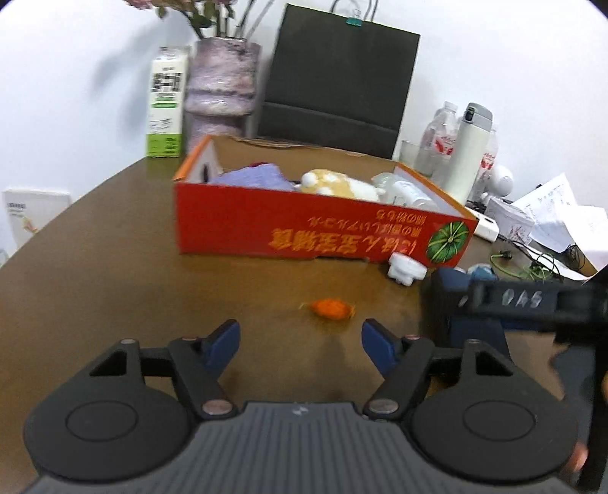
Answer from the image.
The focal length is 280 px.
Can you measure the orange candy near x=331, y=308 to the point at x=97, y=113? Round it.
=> That's roughly 74 centimeters.
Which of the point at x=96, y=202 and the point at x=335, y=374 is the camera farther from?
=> The point at x=96, y=202 is more distant.
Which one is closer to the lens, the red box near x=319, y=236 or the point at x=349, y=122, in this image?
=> Looks like the red box near x=319, y=236.
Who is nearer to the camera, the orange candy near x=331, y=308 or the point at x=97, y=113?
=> The orange candy near x=331, y=308 is nearer.
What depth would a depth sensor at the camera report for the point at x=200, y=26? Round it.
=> About 35 centimeters from the camera.
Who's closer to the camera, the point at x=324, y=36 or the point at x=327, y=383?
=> That would be the point at x=327, y=383.
